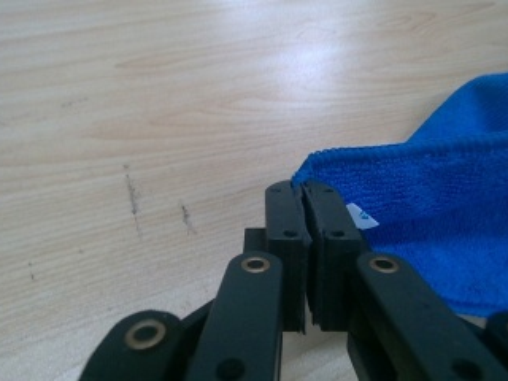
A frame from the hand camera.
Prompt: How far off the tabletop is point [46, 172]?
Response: It's 0.0 centimeters up.

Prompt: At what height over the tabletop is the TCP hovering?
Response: I'd estimate 4.1 centimeters.

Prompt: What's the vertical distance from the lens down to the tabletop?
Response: The camera is at 13.7 centimeters.

